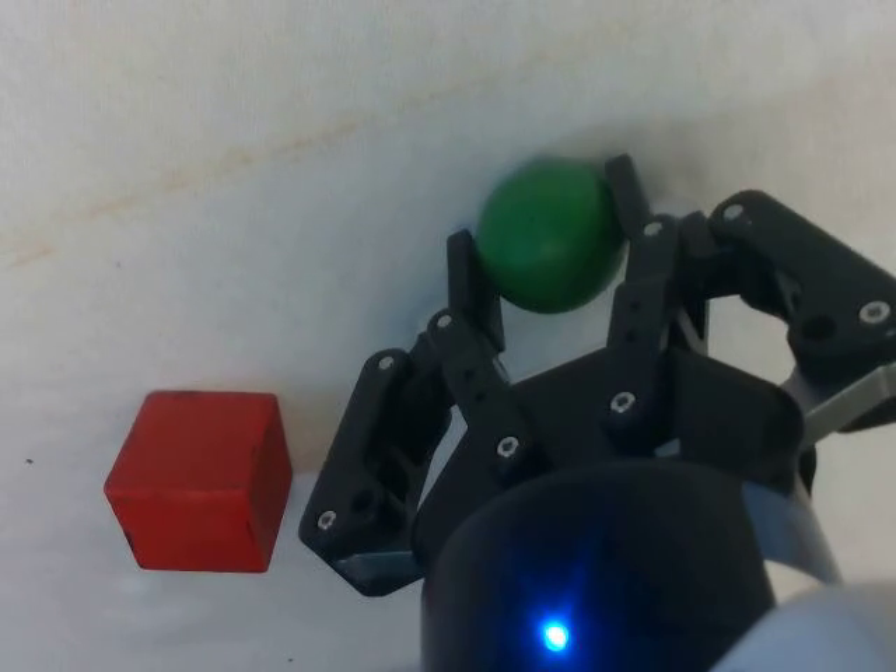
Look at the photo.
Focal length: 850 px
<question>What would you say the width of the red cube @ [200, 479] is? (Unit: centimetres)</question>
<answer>about 7.3 cm</answer>
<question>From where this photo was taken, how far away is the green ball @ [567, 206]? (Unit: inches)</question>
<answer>about 8.9 in</answer>
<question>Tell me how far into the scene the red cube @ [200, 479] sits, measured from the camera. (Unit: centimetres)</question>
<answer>about 29.6 cm</answer>
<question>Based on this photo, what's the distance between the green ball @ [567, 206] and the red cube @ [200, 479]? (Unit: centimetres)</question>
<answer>about 16.0 cm</answer>
